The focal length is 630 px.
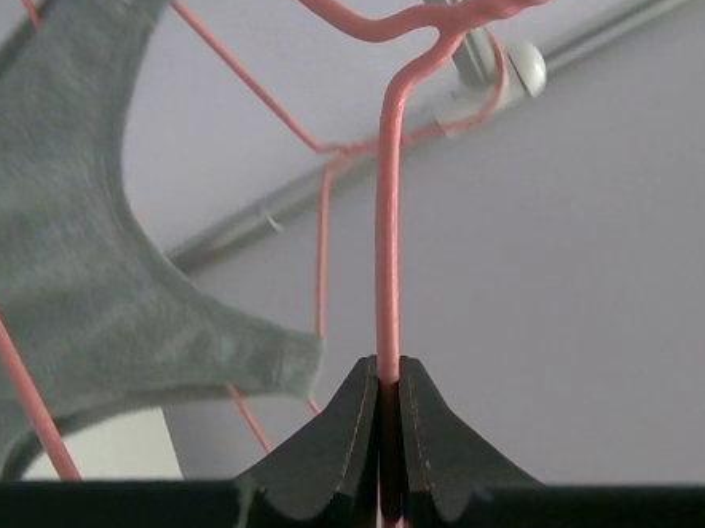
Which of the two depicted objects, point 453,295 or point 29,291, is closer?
point 29,291

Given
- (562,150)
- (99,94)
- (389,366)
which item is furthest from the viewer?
(562,150)

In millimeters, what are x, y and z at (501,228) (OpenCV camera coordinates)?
(172, -40, 716)

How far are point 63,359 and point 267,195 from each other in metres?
0.427

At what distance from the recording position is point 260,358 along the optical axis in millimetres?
386

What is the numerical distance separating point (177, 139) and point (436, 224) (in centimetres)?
30.3

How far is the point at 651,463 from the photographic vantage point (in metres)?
0.613

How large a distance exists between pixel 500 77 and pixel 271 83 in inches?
12.80

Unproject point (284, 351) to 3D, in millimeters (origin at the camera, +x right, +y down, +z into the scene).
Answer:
(-41, 54, 383)

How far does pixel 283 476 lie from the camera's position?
0.079 meters

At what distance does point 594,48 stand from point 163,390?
58.2 centimetres

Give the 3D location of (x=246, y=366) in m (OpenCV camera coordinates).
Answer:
(-0.065, 0.064, 0.390)

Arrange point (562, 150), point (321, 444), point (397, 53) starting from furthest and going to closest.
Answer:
point (562, 150) > point (397, 53) > point (321, 444)

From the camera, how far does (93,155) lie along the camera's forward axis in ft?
1.179

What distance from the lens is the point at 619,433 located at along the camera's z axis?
2.069ft

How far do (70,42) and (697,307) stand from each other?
59.9 centimetres

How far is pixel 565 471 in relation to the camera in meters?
0.644

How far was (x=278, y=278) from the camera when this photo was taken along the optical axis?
81.6 centimetres

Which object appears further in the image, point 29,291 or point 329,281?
point 329,281

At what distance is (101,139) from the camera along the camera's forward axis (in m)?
0.356

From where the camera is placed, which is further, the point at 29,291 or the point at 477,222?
the point at 477,222

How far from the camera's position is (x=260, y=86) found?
590mm

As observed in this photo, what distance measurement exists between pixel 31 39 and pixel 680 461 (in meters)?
0.648
